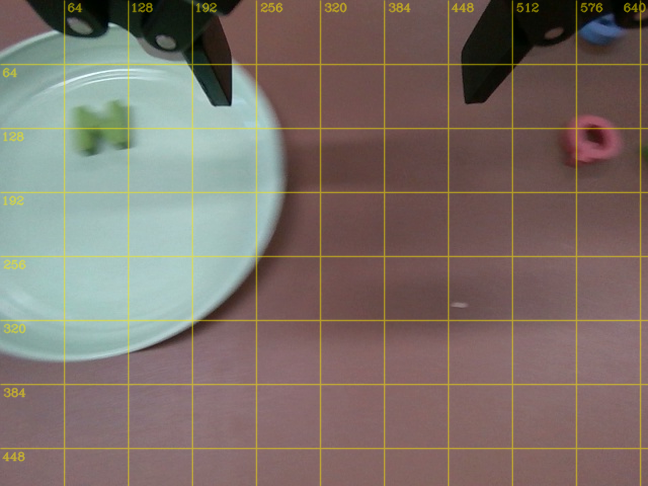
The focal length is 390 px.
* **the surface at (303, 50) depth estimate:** 26.8 cm
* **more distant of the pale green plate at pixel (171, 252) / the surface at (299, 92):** The surface at (299, 92)
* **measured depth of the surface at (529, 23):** 9.9 cm
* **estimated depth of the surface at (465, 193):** 24.7 cm
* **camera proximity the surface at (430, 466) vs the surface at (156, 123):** The surface at (430, 466)
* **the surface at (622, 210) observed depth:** 25.1 cm
